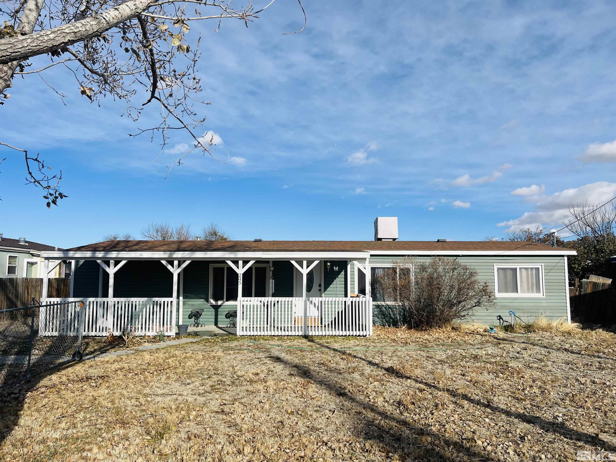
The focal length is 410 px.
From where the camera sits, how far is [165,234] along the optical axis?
134 ft

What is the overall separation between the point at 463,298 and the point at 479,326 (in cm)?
144

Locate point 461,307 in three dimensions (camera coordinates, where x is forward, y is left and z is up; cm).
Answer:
(1310, -489, -243)

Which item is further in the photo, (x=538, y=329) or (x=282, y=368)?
(x=538, y=329)

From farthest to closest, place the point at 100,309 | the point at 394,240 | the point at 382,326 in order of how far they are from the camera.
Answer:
the point at 394,240, the point at 382,326, the point at 100,309

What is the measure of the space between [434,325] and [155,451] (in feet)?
33.7

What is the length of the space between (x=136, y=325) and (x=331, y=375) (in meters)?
6.76

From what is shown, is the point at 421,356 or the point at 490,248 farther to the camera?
the point at 490,248

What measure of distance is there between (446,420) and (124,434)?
12.5 ft

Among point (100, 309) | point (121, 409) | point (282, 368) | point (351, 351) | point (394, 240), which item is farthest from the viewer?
point (394, 240)

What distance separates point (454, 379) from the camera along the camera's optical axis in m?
7.07

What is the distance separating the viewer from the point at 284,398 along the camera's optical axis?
5934mm

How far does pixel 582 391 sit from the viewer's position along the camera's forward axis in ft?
21.1

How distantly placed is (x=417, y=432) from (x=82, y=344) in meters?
8.90

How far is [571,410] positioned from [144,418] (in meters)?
5.61

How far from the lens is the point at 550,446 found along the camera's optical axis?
14.3 feet

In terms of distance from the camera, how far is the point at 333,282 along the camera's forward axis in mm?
14297

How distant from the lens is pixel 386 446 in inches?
170

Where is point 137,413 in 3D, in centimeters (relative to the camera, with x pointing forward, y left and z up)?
(527, 219, -235)

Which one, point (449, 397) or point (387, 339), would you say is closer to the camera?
point (449, 397)

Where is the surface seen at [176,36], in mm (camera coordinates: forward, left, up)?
(4242, 1360, 2012)

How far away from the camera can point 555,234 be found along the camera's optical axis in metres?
26.9

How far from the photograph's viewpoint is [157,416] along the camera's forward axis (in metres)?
5.14
